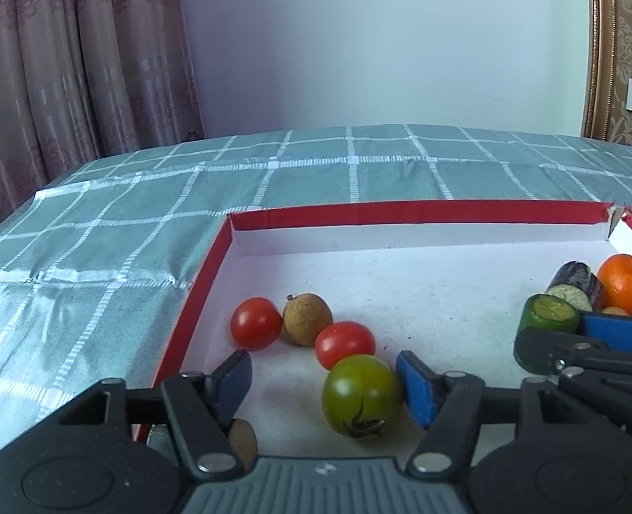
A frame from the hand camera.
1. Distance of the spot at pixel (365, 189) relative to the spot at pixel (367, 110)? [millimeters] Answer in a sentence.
The spot at pixel (367, 110) and the spot at pixel (365, 189) sit about 800 mm from each other.
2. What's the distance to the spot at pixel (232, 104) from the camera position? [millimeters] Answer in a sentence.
Along the camera's viewing axis, the spot at pixel (232, 104) is 1159 mm out.
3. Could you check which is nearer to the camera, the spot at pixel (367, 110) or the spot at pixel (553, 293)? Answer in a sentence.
Of the spot at pixel (367, 110) and the spot at pixel (553, 293), nearest the camera position is the spot at pixel (553, 293).
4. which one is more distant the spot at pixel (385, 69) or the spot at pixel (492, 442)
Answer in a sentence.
Of the spot at pixel (385, 69) and the spot at pixel (492, 442), the one farther from the camera is the spot at pixel (385, 69).
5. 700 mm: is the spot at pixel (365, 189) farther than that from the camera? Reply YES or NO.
NO.
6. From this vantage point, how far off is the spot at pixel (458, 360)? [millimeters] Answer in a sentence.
Measured from the camera, the spot at pixel (458, 360) is 173 mm away.
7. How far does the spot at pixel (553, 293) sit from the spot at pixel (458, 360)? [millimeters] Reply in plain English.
Straight-line distance, the spot at pixel (458, 360) to the spot at pixel (553, 293): 66 mm.
